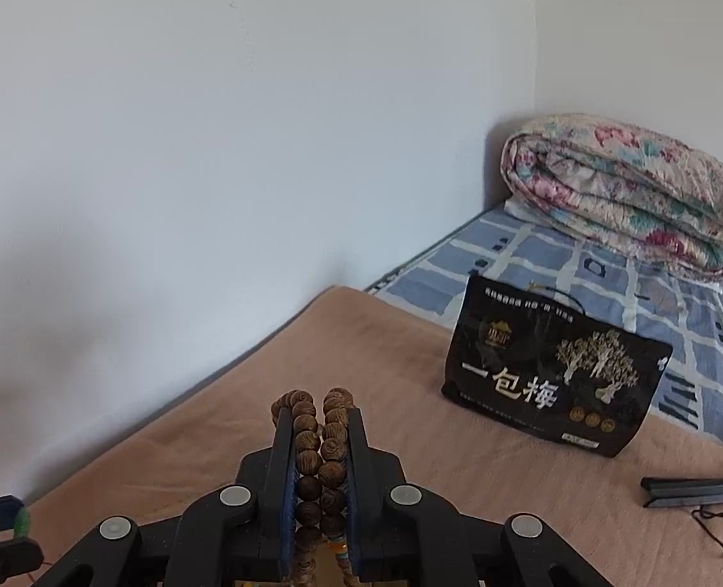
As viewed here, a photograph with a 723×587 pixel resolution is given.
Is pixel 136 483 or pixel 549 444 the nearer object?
pixel 136 483

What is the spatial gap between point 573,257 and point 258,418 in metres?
0.762

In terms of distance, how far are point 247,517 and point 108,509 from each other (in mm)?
347

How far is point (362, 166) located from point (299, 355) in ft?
0.985

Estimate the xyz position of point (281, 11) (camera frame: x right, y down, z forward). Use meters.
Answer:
(-0.082, -0.334, 0.370)

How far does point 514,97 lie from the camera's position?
3.406ft

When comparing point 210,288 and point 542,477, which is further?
point 210,288

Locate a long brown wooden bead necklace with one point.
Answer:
(317, 469)

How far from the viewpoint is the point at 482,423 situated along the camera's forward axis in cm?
40.9

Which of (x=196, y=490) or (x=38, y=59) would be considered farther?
(x=196, y=490)

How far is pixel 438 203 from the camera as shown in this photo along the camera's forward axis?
829mm

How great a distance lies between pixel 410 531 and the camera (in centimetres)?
6.9

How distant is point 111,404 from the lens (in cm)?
35.7

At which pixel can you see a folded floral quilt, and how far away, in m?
[626, 188], 0.791 m

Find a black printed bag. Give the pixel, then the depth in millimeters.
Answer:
[551, 379], 367 millimeters

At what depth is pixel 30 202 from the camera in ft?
0.784

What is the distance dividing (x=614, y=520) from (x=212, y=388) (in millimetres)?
478

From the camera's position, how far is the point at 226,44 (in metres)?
0.336

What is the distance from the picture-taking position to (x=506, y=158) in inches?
36.29

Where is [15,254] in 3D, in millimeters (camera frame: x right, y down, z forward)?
(-293, -40, 239)
